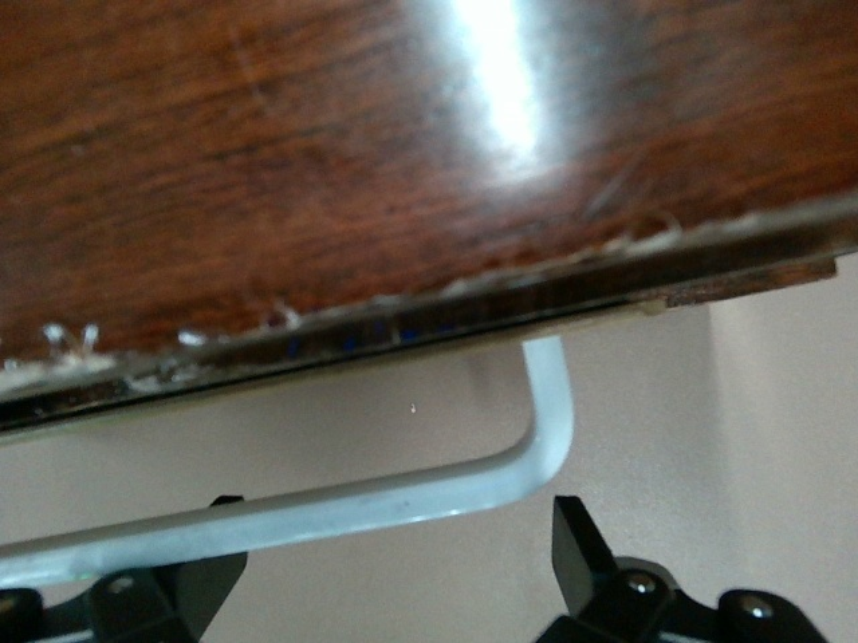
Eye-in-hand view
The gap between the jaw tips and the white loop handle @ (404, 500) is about 0.068 m.
